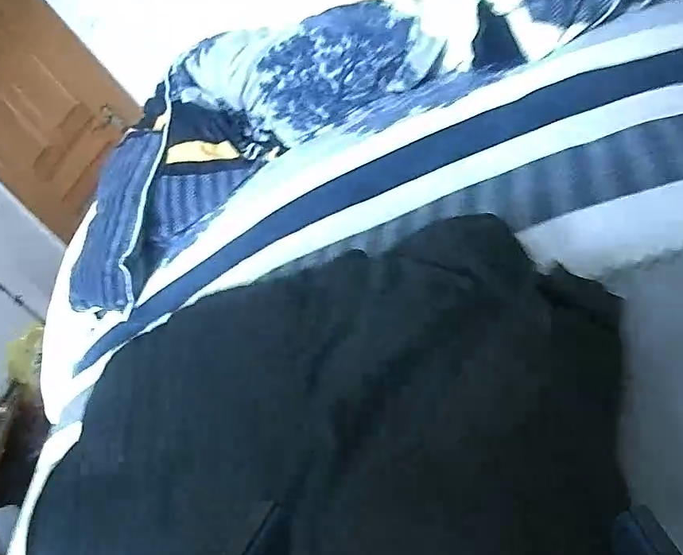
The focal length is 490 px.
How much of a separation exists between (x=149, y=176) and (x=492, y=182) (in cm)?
81.3

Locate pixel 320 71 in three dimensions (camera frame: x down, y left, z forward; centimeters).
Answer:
(-37.3, 5.3, 83.1)

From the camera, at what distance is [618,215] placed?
312 millimetres

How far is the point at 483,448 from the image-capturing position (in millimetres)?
175

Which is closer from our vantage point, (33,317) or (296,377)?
(296,377)

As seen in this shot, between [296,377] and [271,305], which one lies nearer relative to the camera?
[296,377]

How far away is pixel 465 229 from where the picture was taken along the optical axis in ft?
0.909

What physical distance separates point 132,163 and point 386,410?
1.031 meters

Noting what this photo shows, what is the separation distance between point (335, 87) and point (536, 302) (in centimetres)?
71.4

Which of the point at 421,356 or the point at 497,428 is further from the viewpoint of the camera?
the point at 421,356

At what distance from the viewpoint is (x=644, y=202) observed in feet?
1.003

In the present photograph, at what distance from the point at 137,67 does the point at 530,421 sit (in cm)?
229.6

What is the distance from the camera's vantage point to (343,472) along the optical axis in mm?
195

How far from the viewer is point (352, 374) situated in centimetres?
22.8

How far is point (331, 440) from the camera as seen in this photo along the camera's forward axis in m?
0.209

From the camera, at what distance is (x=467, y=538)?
0.151 m

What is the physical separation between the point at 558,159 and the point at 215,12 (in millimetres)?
1868

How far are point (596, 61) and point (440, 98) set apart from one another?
24.3 centimetres

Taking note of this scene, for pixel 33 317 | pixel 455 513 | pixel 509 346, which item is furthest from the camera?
pixel 33 317

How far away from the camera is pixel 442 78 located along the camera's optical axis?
746 mm

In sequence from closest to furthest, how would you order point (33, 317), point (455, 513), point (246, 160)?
point (455, 513) < point (246, 160) < point (33, 317)

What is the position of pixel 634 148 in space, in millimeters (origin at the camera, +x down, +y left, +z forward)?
(-123, -241, 355)

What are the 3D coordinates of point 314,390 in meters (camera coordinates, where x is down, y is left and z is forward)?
(0.054, 0.014, 0.234)
